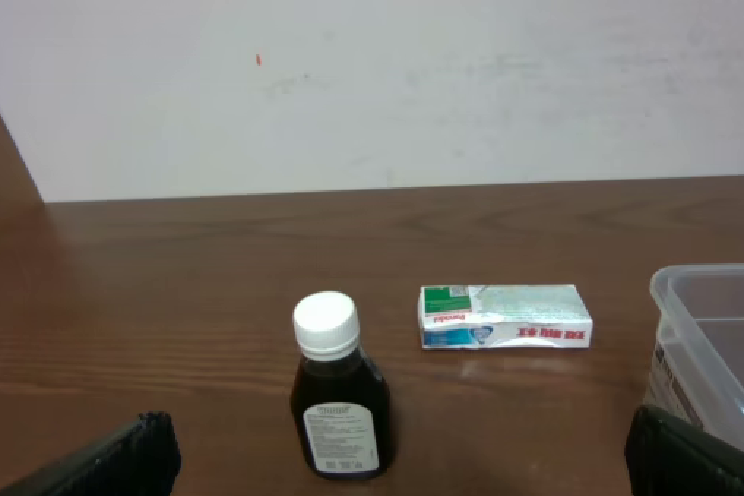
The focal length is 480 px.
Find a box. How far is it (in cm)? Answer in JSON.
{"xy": [472, 316], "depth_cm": 33.5}
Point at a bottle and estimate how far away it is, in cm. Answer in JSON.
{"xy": [339, 397], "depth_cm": 23.2}
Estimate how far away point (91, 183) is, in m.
0.636
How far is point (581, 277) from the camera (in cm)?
41.7
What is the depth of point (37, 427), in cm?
31.8
